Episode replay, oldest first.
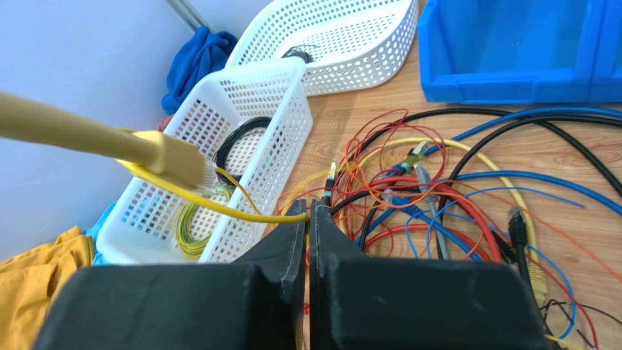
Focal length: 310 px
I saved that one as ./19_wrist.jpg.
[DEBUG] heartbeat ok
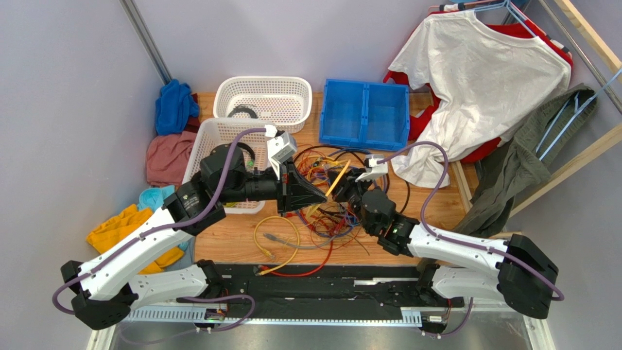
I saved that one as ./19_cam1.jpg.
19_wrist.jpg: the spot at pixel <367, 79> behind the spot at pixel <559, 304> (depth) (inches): 8.5
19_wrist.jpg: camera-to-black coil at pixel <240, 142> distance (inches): 23.1
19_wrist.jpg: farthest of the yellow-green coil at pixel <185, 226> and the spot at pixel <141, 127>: spot at pixel <141, 127>
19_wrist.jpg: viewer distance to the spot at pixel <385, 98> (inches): 18.2
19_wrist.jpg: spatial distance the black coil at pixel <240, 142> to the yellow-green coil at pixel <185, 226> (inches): 7.1
